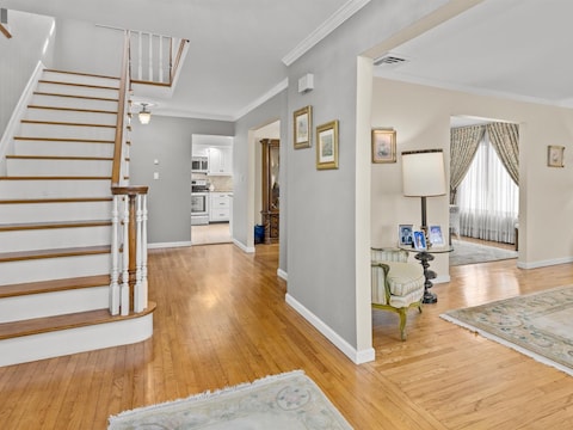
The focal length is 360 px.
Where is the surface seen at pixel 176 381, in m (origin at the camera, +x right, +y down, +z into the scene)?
(-0.69, 1.05, 2.27)

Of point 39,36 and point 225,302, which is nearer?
point 225,302

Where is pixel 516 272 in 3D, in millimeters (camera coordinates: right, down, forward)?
(3324, 835, 4950)

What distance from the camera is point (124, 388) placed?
7.23 feet

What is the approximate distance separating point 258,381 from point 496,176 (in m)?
7.16

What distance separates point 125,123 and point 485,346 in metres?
4.16

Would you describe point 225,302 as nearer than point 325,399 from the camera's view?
No

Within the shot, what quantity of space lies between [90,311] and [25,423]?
1.05m

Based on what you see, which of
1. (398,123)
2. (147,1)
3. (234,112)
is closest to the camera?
(147,1)

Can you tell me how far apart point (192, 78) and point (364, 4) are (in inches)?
112

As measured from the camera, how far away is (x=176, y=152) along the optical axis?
22.8 ft

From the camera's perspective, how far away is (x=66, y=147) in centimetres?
397

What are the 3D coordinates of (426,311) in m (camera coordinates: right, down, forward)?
(1.41, 0.96, 3.49)

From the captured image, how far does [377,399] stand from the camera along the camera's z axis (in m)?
2.04

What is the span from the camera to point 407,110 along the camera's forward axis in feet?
13.8

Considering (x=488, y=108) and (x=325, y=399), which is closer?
(x=325, y=399)

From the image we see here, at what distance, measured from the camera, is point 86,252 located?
3.05 meters

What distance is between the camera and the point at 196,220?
1127 centimetres

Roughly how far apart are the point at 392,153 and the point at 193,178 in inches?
338

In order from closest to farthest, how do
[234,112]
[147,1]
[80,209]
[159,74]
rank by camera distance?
[147,1] → [80,209] → [159,74] → [234,112]

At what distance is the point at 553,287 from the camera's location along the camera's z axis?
4193mm

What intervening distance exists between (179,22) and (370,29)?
158 centimetres

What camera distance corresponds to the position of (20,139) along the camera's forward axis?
382 cm
